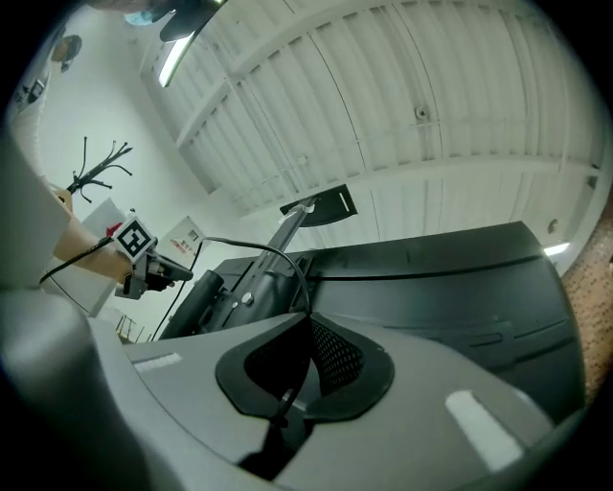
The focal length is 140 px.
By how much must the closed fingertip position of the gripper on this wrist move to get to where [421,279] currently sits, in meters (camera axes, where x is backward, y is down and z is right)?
(-0.080, 0.002, 0.181)

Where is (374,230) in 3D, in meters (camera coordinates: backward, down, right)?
(-1.709, -0.165, 0.826)

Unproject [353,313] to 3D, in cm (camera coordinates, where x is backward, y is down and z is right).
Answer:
(-19.9, 10.4, 6.7)

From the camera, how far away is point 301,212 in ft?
1.185

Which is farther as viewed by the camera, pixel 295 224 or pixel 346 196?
pixel 346 196

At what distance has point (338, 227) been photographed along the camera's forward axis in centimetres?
187.4

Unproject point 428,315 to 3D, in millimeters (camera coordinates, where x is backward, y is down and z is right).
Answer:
(-143, 91, 154)

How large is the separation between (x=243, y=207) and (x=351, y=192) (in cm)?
172.6

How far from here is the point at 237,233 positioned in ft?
6.958

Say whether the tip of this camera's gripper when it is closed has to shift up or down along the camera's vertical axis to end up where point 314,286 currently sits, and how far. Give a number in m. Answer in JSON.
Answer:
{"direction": "down", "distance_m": 0.034}

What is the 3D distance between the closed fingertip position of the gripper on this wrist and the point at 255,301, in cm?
5.5

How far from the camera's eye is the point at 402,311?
167 millimetres

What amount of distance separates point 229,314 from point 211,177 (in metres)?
2.540

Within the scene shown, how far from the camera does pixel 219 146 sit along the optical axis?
149.9cm

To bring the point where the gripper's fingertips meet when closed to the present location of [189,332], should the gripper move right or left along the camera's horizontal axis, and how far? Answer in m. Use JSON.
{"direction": "left", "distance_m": 0.220}

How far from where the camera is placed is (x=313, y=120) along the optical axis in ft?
3.512

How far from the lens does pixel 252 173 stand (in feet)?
5.513

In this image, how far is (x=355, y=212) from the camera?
0.421 meters

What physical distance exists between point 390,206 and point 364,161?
559 mm

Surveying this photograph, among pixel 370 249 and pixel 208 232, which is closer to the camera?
pixel 370 249

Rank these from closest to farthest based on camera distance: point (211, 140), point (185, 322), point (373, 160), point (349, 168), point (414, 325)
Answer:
1. point (414, 325)
2. point (185, 322)
3. point (373, 160)
4. point (349, 168)
5. point (211, 140)

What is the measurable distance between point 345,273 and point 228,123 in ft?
6.602

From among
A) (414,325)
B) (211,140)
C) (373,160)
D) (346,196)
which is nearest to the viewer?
(414,325)

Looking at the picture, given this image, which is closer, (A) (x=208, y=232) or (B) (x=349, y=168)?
(B) (x=349, y=168)

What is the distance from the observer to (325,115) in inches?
39.92

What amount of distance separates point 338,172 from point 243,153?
1.166 metres

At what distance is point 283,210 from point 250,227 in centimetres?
206.4
